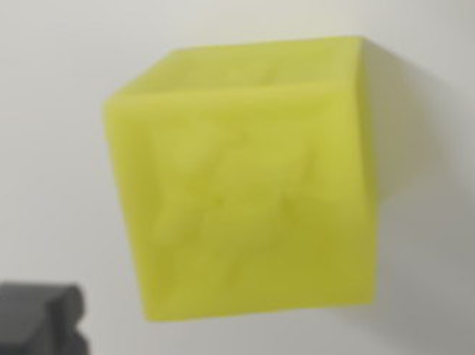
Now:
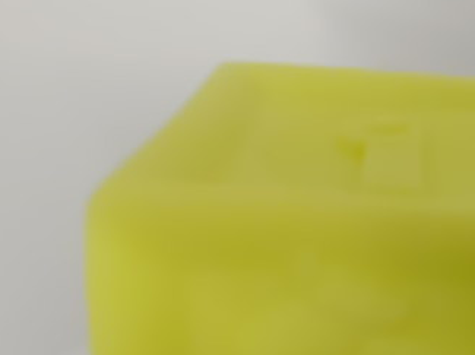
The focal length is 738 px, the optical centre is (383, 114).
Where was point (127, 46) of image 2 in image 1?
[30, 125]
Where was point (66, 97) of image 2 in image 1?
out of view
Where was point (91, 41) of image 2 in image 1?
out of view
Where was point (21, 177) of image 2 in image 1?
out of view
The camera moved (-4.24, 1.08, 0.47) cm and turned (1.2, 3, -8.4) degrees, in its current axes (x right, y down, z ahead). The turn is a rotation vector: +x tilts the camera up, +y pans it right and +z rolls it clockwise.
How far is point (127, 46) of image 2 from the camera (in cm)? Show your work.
Match in image 1: (30, 125)
Lens distortion: small
With the camera's turn undone = (30, 125) rotated by (-1.2, -3, 8.4) degrees = (-17, 85)
Shift in x = -17 − 127 = -144 px
Pixels from centre = -17 − 383 = -400 px
Depth = (focal length × move right − pixels from centre × move ahead) / shift = (738 × (-4.24) − (-400) × 0.47) / (-144) = (-3129.12 − (-188)) / (-144) = -2941.12 / (-144) = 20.4 cm
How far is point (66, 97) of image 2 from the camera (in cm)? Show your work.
Match in image 1: out of view, so can't triangulate
Depth ≈ 21.1 cm
